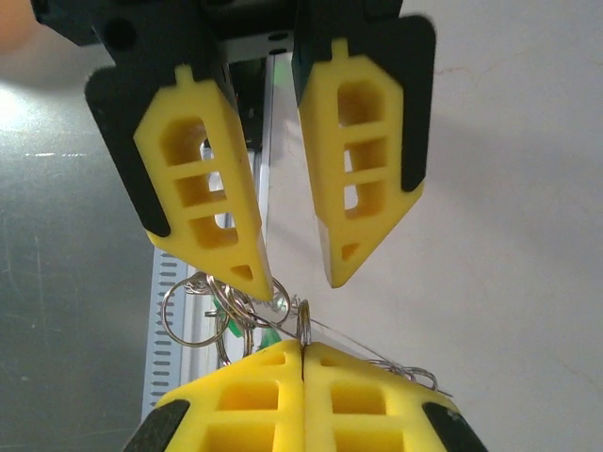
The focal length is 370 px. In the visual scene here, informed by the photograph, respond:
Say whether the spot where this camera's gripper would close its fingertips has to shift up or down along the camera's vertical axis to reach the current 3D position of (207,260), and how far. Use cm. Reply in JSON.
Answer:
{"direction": "up", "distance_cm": 2.5}

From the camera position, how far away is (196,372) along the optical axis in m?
0.406

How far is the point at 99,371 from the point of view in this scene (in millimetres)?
407

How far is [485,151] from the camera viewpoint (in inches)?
17.35

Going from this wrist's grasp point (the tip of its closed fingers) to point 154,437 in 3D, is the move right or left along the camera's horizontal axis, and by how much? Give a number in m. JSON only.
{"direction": "left", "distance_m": 0.023}

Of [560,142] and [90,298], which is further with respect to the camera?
[560,142]

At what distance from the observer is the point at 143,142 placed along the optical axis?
3.08 inches

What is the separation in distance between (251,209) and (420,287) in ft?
1.218

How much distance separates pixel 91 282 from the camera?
41.8 centimetres

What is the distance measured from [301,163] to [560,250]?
31.8cm

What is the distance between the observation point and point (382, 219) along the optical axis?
95 millimetres

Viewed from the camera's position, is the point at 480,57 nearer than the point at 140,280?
No

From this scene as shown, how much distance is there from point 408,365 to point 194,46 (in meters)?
0.414

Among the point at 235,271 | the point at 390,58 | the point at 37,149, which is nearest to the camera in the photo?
the point at 390,58

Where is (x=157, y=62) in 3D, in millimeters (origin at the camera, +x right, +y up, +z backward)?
(-28, 32, -73)

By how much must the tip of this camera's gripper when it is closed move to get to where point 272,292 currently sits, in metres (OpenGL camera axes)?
(-0.009, 0.015, -0.010)

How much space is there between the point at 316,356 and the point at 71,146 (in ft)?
1.527

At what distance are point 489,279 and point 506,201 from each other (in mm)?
94

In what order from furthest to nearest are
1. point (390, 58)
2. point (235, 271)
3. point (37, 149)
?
point (37, 149) → point (235, 271) → point (390, 58)

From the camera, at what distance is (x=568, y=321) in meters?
0.418

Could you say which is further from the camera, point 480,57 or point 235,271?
point 480,57

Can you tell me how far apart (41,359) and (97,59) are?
35.6cm

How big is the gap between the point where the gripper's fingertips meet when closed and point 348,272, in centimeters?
2.5

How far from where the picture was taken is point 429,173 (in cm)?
43.7

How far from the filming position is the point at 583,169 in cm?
43.9

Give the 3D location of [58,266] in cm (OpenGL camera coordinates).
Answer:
(-27.5, -4.7, -41.9)

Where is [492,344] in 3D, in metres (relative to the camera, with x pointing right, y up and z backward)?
(0.217, -0.133, -0.415)
